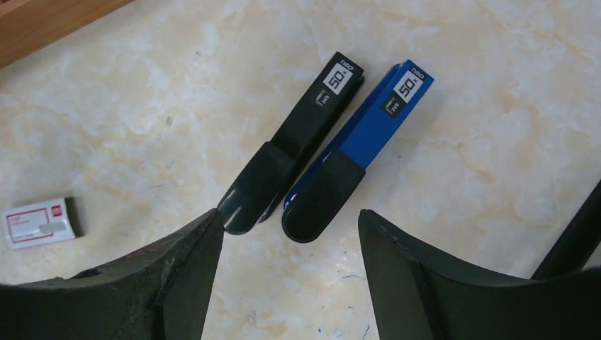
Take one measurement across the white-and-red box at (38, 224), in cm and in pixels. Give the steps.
Physical size ≈ 3.7 cm
Edges: (34, 204), (42, 243)
Size in pixels = √((42 - 34)² + (243 - 204)²) = 40 px
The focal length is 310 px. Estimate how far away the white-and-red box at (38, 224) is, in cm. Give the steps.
Distance from the camera = focal length · physical size / size in pixels = 310 · 3.7 / 40 = 28.7 cm
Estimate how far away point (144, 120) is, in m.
0.268
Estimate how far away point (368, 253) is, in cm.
13.0
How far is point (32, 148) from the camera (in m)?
0.285
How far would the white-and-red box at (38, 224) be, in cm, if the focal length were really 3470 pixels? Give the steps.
Distance from the camera = focal length · physical size / size in pixels = 3470 · 3.7 / 40 = 321.0 cm
